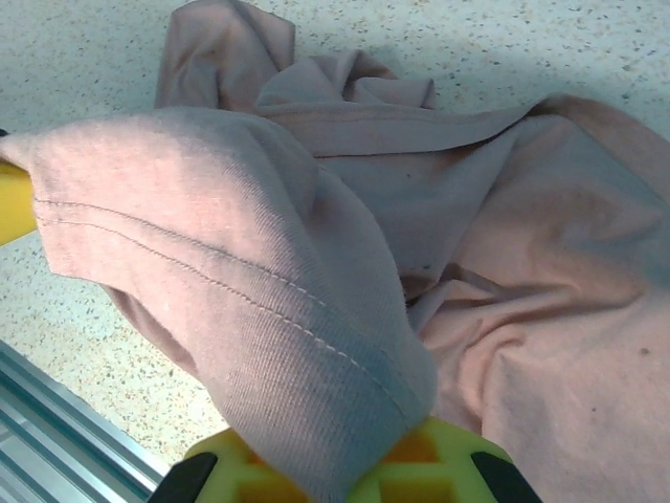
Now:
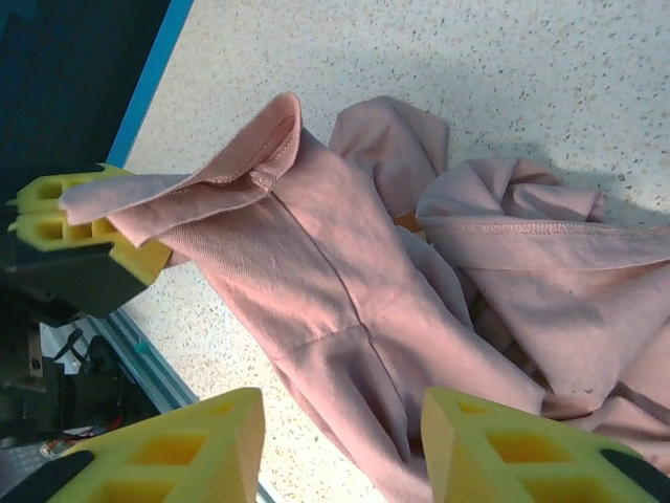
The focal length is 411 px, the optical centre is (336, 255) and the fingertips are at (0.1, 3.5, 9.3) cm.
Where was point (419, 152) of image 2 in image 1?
[263, 54]
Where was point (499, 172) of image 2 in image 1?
[340, 62]
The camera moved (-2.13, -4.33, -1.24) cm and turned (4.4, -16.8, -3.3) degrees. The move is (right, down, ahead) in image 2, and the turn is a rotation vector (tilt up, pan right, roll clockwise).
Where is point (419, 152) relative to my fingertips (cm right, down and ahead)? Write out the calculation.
Same point in image 1: (263, 54)
Lens distortion: small
Corrected for the turn = (263, 54) rotated by (-4.4, 16.8, 3.3) degrees = (395, 92)
Shift in y = 92 - 152 = -60 px
Pixels from centre = 92 - 255 = -163 px
Depth = (focal length * move down - pixels from centre * move ahead) / shift = (411 * (-4.33) - (-163) * (-1.24)) / (-60) = (-1779.63 - 202.12) / (-60) = -1981.75 / (-60) = 33.0 cm
Right of the camera = (x - centre x) * depth / focal length = (419 - 336) * 33.0 / 411 = 6.7 cm
Down from the camera = (y - centre y) * depth / focal length = (152 - 255) * 33.0 / 411 = -8.3 cm
From the fingertips = (right, down, depth) - fingertips = (6.7, -8.3, 33.0) - (0.1, 3.5, 9.3) = (6.6, -11.8, 23.7) cm
Would closing now pinch that exact spot? no
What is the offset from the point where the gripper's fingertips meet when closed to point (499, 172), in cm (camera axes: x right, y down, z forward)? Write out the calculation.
Same point in image 1: (340, 62)
Lens distortion: small
Corrected for the turn = (340, 62) rotated by (-4.4, 16.8, 3.3) degrees = (473, 95)
Shift in y = 95 - 172 = -77 px
Pixels from centre = 95 - 255 = -160 px
Depth = (focal length * move down - pixels from centre * move ahead) / shift = (411 * (-4.33) - (-160) * (-1.24)) / (-77) = (-1779.63 - 198.4) / (-77) = -1978.03 / (-77) = 25.7 cm
Right of the camera = (x - centre x) * depth / focal length = (499 - 336) * 25.7 / 411 = 10.2 cm
Down from the camera = (y - centre y) * depth / focal length = (172 - 255) * 25.7 / 411 = -5.2 cm
From the fingertips = (right, down, depth) - fingertips = (10.2, -5.2, 25.7) - (0.1, 3.5, 9.3) = (10.1, -8.7, 16.4) cm
Would closing now pinch that exact spot? no
